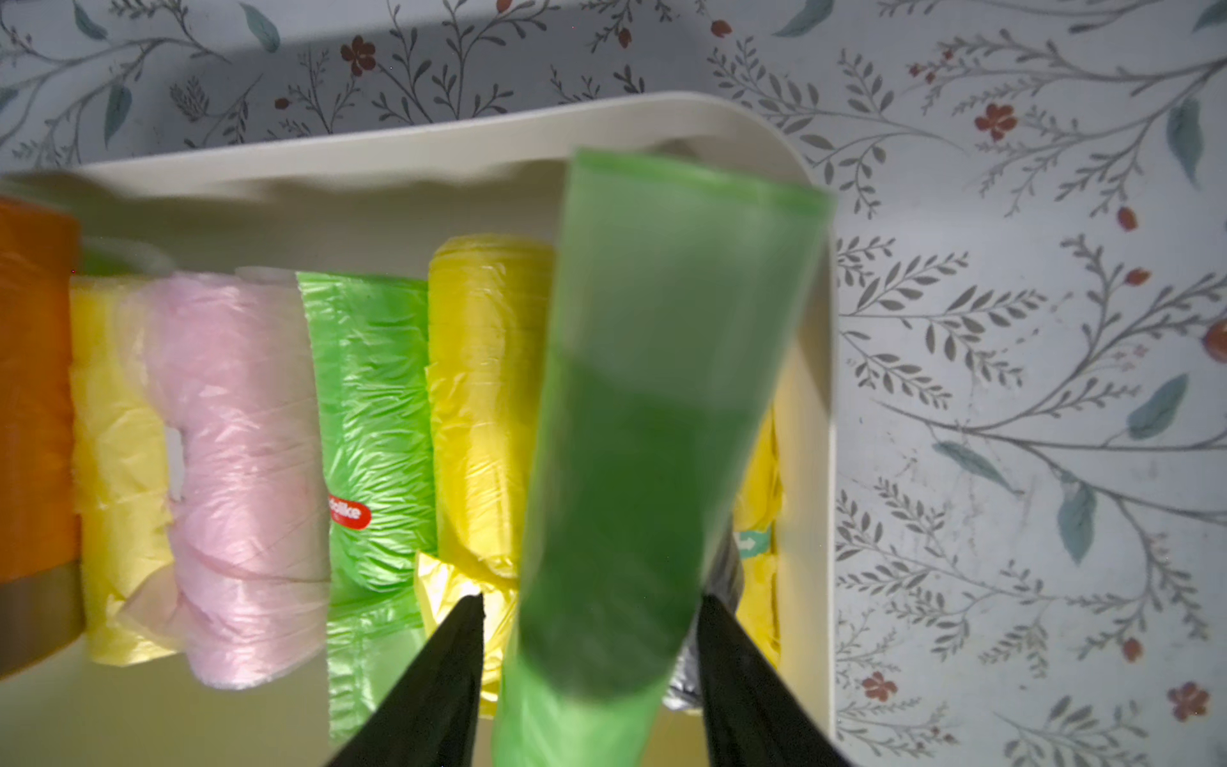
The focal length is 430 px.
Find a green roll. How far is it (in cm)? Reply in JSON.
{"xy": [364, 312], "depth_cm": 13.4}
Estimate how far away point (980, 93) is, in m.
0.182
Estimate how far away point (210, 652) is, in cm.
14.5
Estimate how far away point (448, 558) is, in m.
0.133
